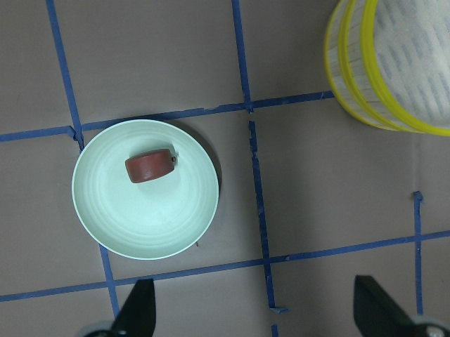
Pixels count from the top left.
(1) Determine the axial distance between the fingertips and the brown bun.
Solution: About 269 mm along the axis.
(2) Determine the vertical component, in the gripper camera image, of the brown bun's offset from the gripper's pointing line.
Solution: 33 mm up in the tool frame.
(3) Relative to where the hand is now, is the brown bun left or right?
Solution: Left, that's it.
